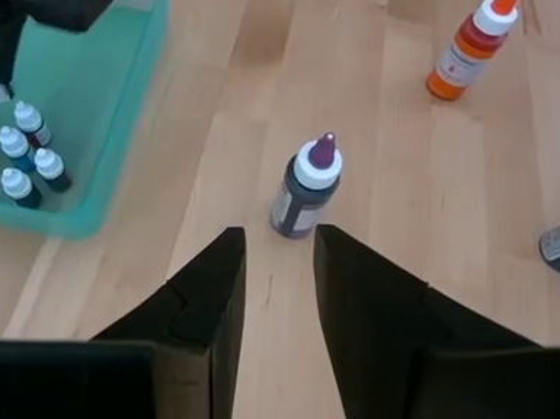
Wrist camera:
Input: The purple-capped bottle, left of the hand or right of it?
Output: right
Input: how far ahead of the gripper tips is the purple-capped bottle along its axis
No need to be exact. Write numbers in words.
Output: seventeen centimetres
